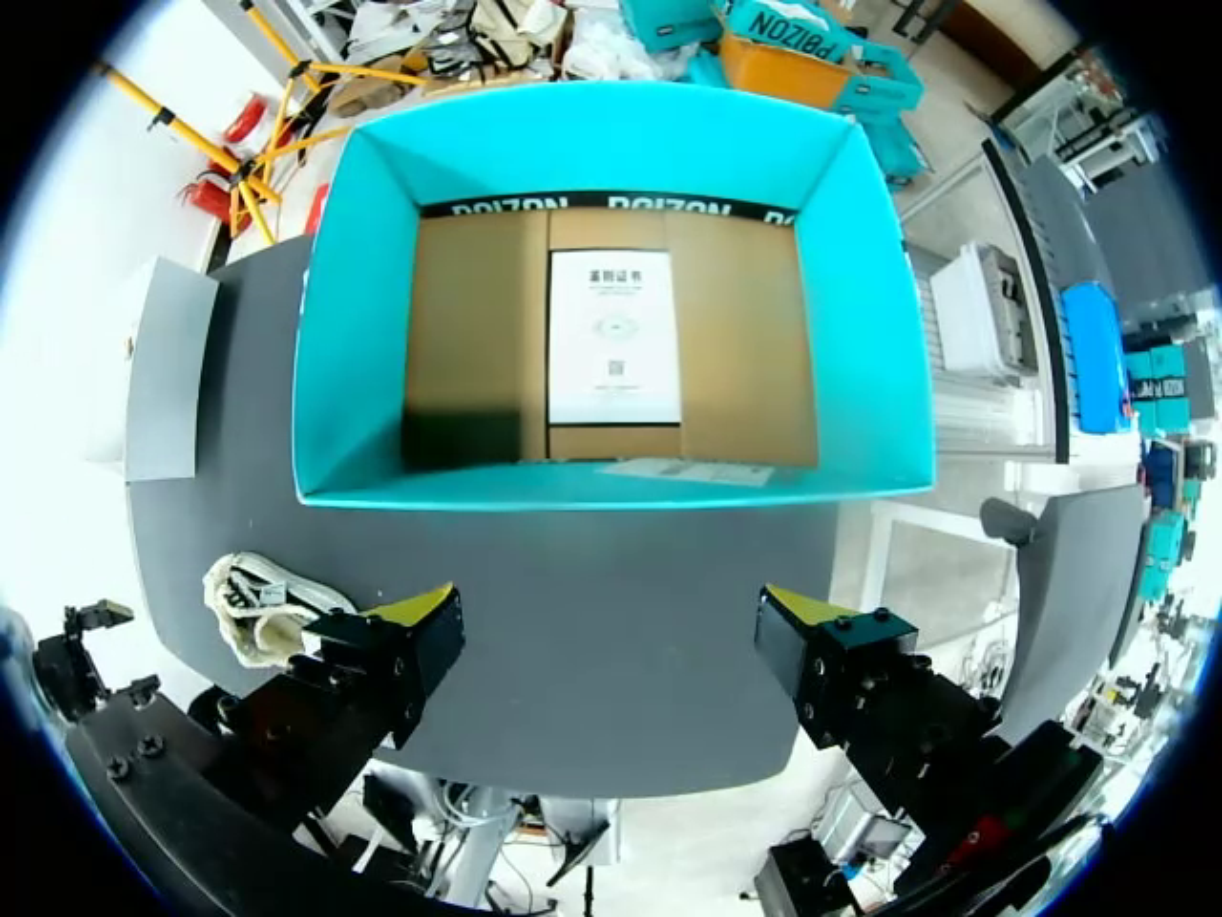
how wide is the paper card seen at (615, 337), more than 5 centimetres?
yes
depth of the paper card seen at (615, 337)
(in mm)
345
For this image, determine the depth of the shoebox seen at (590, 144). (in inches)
9.9
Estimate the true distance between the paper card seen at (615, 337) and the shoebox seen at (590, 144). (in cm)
17.2
